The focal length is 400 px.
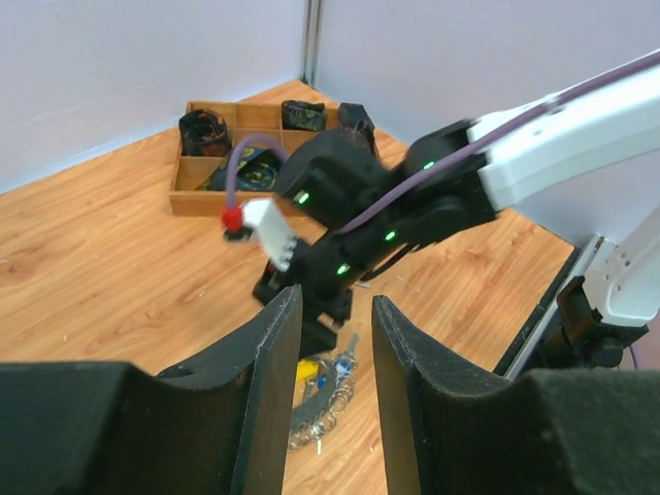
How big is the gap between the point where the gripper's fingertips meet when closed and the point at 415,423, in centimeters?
8.7

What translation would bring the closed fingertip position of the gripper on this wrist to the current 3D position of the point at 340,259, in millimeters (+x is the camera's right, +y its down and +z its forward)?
(5, -11, 211)

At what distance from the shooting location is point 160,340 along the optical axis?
19.60 inches

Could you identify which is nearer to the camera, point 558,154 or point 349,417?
point 558,154

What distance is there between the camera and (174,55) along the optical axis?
713 mm

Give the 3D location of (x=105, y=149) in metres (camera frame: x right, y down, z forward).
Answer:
(-0.409, -0.181, 0.708)

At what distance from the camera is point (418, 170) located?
31.5 cm

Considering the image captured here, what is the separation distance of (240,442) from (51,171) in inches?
30.27

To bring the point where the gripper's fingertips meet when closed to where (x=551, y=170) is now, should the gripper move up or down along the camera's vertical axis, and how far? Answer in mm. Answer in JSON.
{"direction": "up", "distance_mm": 76}

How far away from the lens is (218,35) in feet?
2.475

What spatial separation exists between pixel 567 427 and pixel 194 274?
1.898 feet

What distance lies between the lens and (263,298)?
0.374 m

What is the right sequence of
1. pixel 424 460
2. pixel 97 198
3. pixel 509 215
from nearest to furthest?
1. pixel 424 460
2. pixel 97 198
3. pixel 509 215

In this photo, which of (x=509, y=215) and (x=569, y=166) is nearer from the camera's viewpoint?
(x=569, y=166)

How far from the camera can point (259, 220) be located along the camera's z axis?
0.373 metres

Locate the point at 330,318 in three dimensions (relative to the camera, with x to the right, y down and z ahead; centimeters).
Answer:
(-0.6, 6.6, 39.9)

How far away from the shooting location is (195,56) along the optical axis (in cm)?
74.4

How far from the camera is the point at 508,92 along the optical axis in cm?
71.1

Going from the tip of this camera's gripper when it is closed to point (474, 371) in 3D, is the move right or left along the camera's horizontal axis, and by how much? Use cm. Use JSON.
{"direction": "right", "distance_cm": 2.8}

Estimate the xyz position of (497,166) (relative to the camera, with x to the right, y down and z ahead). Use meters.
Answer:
(0.115, -0.060, 0.287)

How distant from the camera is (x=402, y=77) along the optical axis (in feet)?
2.739

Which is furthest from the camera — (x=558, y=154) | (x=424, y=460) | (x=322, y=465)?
(x=322, y=465)

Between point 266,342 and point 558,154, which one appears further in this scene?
point 558,154

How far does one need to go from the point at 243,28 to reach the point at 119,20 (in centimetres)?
24.8

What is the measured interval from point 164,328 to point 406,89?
66.0 cm

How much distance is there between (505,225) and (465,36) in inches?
13.54

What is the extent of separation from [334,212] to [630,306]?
0.319m
